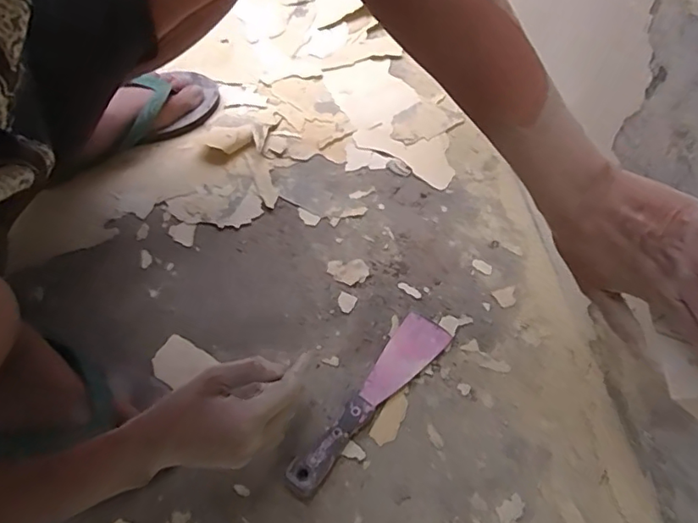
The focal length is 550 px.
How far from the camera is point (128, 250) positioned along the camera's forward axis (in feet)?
2.004

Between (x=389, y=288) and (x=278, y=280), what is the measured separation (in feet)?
0.387

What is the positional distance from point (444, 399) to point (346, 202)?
0.812 feet

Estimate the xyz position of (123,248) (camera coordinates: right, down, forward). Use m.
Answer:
(-0.250, -0.015, 0.613)

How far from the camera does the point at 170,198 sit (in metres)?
0.646

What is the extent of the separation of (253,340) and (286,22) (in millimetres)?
493

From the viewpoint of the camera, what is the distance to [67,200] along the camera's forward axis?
0.652 m

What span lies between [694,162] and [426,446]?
0.314 metres

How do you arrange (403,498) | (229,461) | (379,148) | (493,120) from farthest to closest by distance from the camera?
(379,148) → (403,498) → (229,461) → (493,120)

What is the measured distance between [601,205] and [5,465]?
43.3cm

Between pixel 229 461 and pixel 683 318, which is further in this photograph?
pixel 229 461

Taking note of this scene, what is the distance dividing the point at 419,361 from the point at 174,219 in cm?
32.0

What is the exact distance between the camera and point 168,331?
56.3 cm

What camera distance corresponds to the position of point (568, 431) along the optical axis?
496 millimetres

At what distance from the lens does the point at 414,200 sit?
0.632 m

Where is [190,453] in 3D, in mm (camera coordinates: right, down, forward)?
(-122, 148, 425)

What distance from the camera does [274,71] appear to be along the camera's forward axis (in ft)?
2.437

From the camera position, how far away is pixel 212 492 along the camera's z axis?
1.577ft

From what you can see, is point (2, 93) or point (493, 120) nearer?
point (2, 93)

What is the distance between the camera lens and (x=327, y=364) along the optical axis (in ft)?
1.766

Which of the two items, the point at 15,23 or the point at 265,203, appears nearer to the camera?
the point at 15,23

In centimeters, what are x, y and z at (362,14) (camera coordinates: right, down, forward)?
(2.0, -35.9, 79.8)

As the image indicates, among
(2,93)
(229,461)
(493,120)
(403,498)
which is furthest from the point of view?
(403,498)
